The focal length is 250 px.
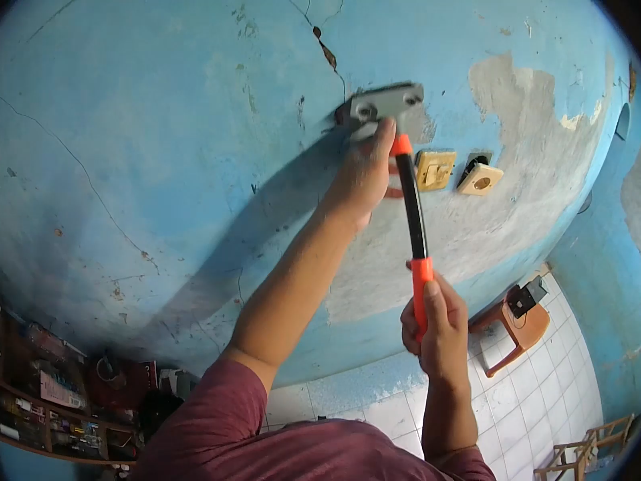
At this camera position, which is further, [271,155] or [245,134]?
[271,155]

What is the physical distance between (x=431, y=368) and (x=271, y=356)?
0.206 meters

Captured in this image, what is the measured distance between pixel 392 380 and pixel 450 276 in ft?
3.353

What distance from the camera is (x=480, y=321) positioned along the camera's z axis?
1511mm

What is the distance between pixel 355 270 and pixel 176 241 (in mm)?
361

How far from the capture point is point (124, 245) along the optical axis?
301 mm

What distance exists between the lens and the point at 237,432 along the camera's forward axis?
0.191 meters

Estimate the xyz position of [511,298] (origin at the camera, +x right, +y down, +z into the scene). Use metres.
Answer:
(1.347, 0.386, 1.306)

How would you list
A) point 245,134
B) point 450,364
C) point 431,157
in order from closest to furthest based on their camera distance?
point 450,364 → point 245,134 → point 431,157

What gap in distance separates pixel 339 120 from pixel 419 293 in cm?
22.4

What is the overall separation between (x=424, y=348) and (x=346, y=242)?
0.494 feet

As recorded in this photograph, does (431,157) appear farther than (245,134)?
Yes

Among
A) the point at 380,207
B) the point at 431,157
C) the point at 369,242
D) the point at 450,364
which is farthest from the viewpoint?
the point at 369,242

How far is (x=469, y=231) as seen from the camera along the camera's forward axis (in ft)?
1.842

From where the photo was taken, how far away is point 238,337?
306 millimetres

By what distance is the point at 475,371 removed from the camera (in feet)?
4.469

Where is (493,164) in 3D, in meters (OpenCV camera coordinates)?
(0.357, -0.157, 0.396)

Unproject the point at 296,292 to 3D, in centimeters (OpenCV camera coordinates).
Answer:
(-2.7, 6.0, 28.1)

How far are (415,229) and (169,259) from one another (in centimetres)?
37.1

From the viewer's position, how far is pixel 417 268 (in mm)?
258

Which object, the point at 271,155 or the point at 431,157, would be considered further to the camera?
the point at 431,157

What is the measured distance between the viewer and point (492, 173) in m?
0.356

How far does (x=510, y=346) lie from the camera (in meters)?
1.439
